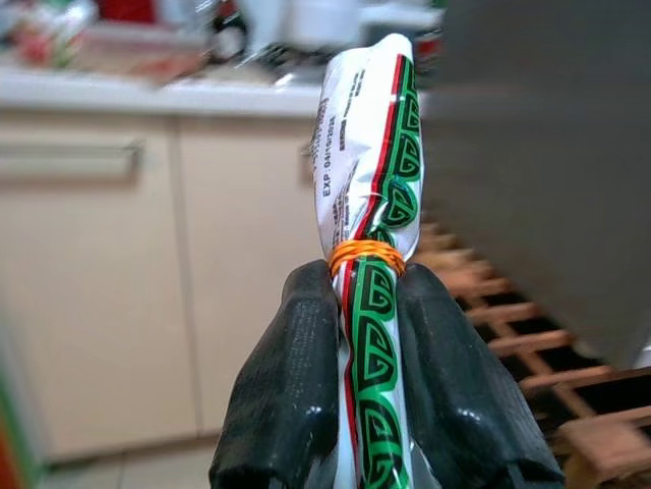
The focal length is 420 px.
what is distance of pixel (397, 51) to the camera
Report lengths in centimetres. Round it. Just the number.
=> 11
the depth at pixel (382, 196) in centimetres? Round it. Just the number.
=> 10
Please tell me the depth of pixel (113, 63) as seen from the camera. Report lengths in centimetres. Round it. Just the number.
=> 52
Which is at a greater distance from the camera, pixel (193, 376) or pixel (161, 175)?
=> pixel (193, 376)
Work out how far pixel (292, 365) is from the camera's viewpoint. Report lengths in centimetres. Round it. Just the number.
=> 6
